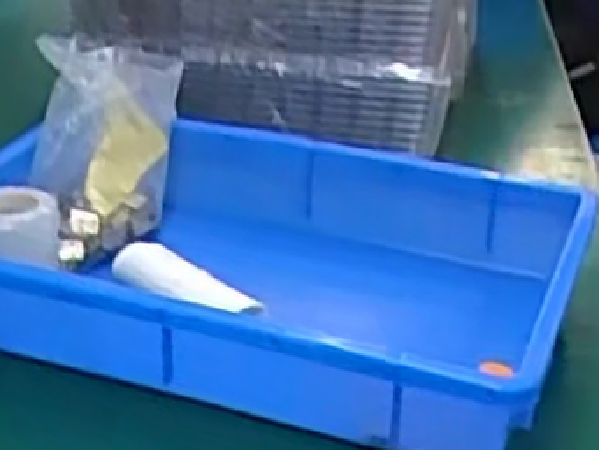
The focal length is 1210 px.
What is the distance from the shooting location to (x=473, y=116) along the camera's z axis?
109.4cm

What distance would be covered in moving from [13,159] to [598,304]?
38.8 centimetres

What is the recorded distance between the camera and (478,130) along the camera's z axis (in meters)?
1.11

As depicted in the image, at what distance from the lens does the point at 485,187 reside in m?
0.76

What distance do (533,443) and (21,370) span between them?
277 millimetres

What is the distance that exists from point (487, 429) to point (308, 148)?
0.28m

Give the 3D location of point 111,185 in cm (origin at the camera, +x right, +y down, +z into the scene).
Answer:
(-12.2, -2.6, 78.3)

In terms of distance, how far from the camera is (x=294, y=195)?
810 mm

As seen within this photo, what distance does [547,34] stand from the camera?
1.60m

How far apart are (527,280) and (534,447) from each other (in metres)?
0.17

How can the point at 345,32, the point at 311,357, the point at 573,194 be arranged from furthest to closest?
the point at 345,32
the point at 573,194
the point at 311,357

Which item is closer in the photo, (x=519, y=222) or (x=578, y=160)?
(x=519, y=222)

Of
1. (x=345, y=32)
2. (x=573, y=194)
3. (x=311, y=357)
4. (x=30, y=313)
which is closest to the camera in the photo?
(x=311, y=357)

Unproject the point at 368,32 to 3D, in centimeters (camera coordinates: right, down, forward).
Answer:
(5.1, -14.3, 90.7)

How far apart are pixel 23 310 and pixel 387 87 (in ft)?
1.25

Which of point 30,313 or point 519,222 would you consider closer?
point 30,313

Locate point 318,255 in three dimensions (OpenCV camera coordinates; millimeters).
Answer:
(12, 20, 797)

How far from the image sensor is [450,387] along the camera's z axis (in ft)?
1.85

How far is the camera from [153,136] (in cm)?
75.2

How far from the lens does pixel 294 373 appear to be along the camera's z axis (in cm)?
58.9

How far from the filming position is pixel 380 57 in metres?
0.92

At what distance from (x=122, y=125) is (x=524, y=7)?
2.868 ft

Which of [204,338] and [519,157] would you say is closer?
[204,338]
